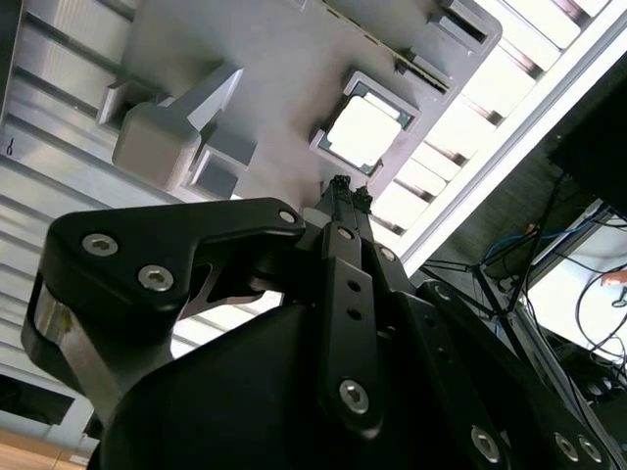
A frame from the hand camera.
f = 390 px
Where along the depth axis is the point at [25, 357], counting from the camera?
453 mm
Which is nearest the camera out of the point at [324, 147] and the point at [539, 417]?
the point at [539, 417]
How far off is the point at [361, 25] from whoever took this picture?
257 mm
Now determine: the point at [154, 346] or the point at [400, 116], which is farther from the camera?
the point at [400, 116]
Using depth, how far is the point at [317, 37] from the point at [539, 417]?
252 mm
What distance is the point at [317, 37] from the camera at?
261 mm
